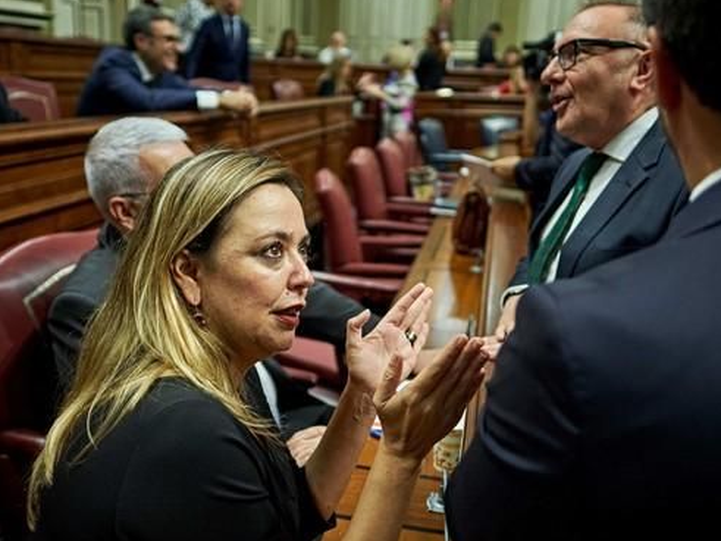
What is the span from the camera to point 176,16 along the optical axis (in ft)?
18.9

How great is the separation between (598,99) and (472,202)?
4.26ft

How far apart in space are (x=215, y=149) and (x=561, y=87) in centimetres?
86

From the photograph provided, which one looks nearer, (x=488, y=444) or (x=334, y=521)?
(x=488, y=444)

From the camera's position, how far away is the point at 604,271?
56cm

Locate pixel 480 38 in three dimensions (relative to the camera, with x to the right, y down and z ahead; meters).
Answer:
(1.90, -3.65, 11.30)

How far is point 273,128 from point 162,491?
3855 millimetres

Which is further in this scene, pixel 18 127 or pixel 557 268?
pixel 18 127

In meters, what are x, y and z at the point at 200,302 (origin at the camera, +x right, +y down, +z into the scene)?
(-0.25, 0.05, 1.10)

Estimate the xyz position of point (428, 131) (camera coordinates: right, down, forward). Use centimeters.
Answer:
(64, -131, 678)

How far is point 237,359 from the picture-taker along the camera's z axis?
116cm

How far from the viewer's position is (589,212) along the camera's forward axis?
5.07 ft

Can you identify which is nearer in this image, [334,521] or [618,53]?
[334,521]

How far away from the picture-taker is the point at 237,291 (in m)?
1.09

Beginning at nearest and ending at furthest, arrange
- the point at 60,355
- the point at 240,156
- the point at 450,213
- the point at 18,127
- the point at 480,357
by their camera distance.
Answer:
the point at 480,357, the point at 240,156, the point at 60,355, the point at 18,127, the point at 450,213

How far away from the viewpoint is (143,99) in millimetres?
3097

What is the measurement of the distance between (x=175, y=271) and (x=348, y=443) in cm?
39

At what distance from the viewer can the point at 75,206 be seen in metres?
2.42

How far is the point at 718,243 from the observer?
53cm

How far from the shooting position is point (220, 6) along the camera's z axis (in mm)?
5397

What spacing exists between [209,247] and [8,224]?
1.26 m

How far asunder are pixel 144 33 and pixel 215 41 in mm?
1970

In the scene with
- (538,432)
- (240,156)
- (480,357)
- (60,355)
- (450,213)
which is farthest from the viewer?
(450,213)
